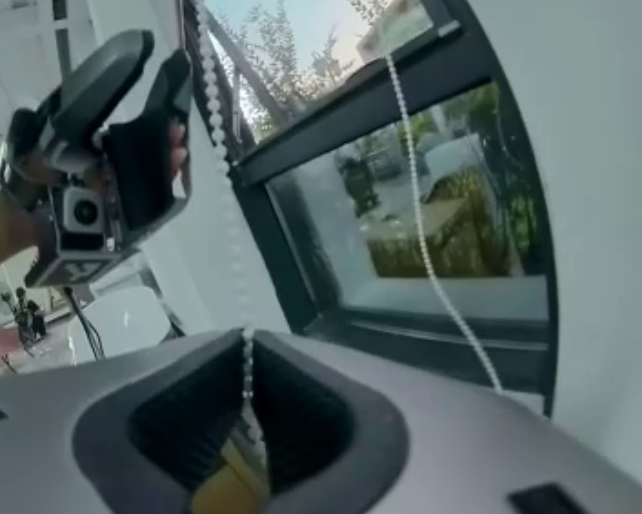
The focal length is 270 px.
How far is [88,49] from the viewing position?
1.028 meters

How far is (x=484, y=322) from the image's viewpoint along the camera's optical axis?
69.5cm

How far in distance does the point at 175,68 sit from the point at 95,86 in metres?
0.054

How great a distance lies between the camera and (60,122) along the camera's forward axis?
4.21 inches

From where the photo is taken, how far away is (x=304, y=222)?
3.331 feet

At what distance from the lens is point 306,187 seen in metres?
1.014

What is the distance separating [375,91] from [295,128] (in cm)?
22.1

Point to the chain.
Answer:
(246, 375)

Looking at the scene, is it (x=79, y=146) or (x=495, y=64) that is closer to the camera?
(x=79, y=146)

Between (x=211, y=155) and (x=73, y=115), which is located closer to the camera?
(x=73, y=115)

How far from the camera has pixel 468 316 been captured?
0.745 m

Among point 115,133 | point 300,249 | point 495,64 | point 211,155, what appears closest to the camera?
point 115,133

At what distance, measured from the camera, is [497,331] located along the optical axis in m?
0.647

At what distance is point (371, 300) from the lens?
103.4cm

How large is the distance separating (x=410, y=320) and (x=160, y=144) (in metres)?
0.820

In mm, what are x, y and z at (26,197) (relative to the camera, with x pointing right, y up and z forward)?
(-189, 29, 112)

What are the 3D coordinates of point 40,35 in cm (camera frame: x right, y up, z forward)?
(-189.4, 148.2, 85.8)

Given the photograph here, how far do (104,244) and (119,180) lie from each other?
47 mm
